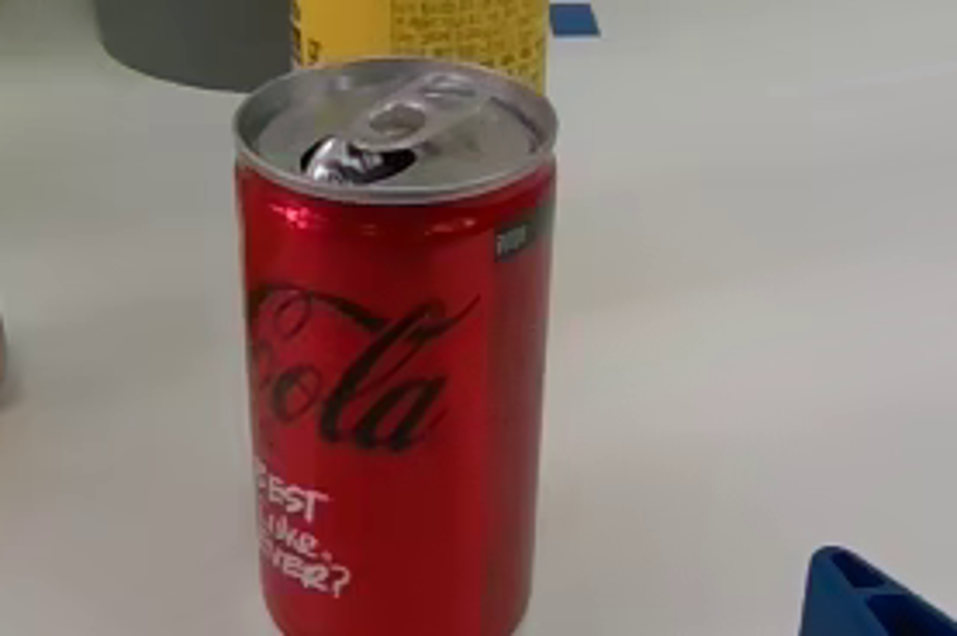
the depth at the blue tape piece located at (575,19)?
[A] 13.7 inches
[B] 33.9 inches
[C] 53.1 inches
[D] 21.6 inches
[D] 21.6 inches

